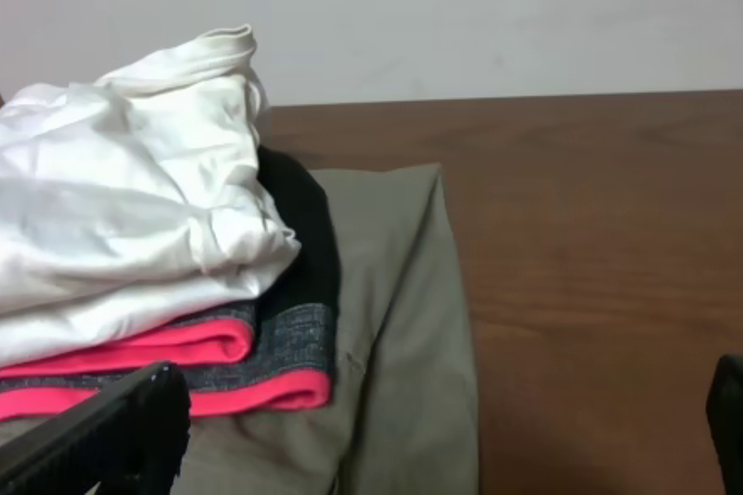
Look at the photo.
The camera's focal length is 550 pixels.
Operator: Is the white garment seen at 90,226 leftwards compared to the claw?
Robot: yes
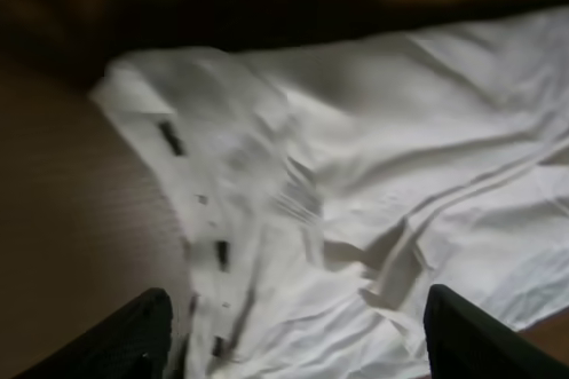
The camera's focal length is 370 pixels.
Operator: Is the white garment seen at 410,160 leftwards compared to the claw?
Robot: no
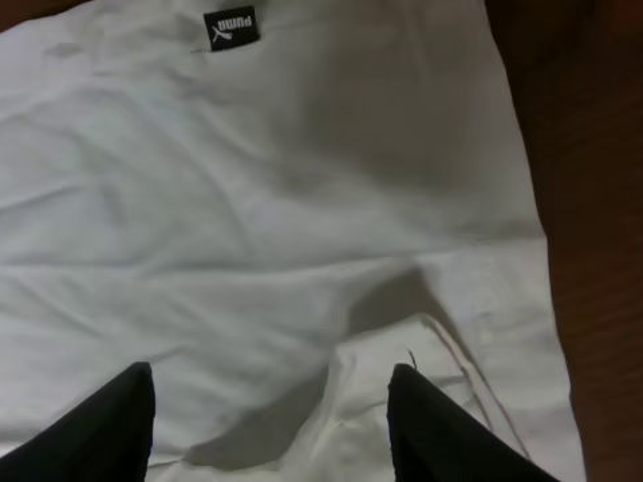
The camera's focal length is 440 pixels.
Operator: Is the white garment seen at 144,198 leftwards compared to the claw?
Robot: yes
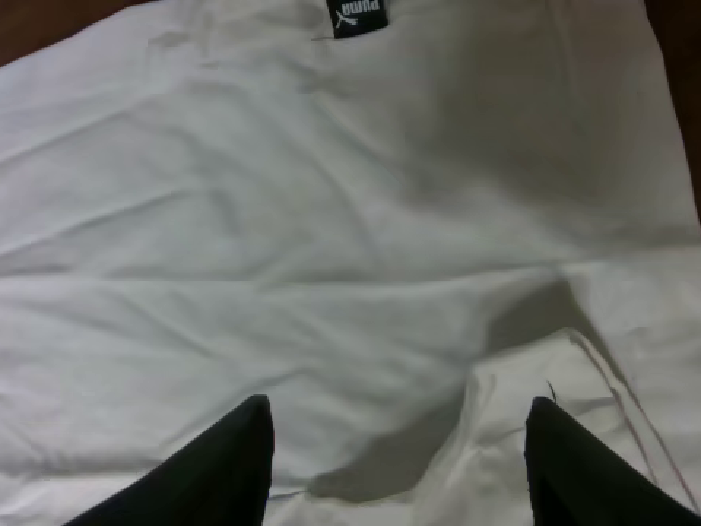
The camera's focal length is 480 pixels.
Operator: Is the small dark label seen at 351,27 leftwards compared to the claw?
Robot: yes
